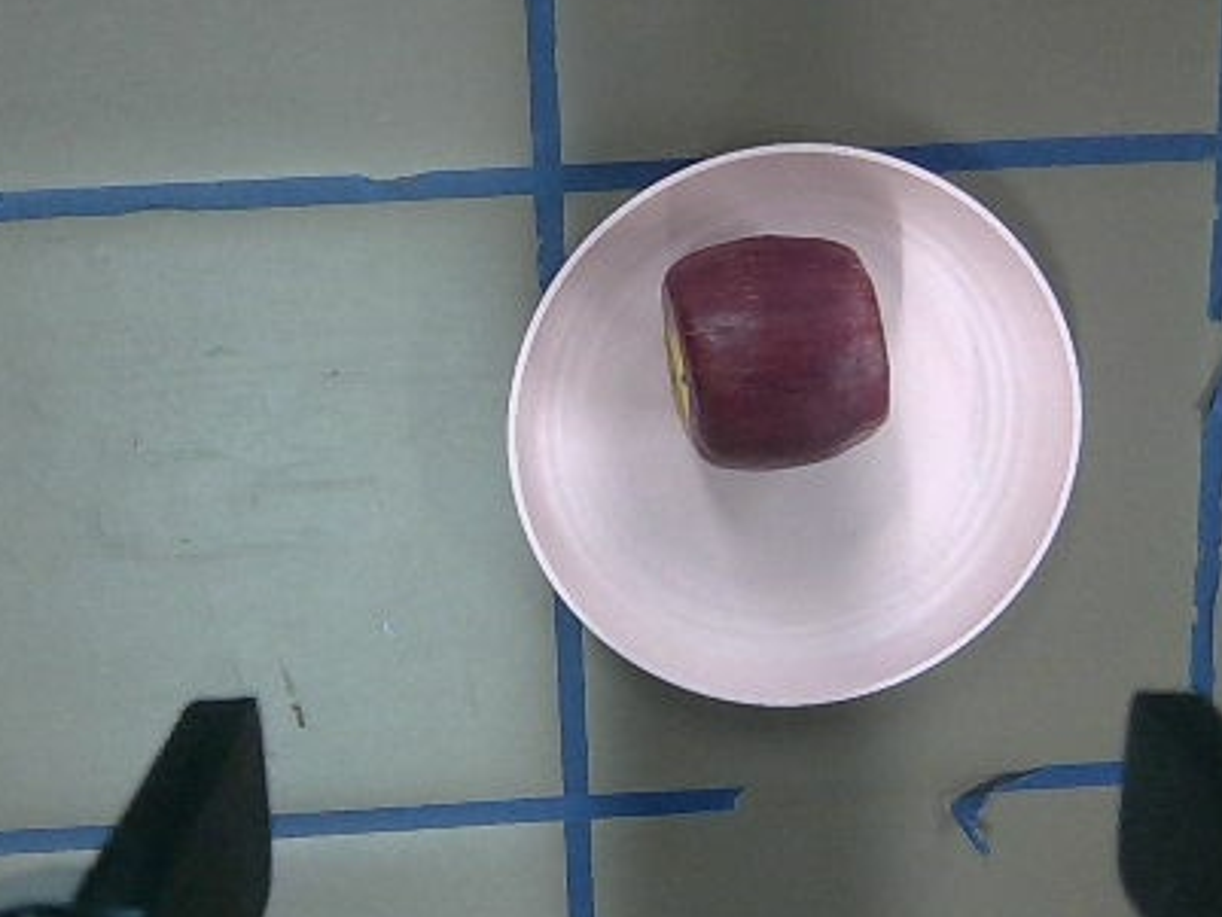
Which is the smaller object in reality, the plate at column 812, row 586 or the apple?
The apple.
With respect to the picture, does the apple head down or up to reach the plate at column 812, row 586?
Down.
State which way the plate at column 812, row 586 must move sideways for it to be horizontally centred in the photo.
Left.
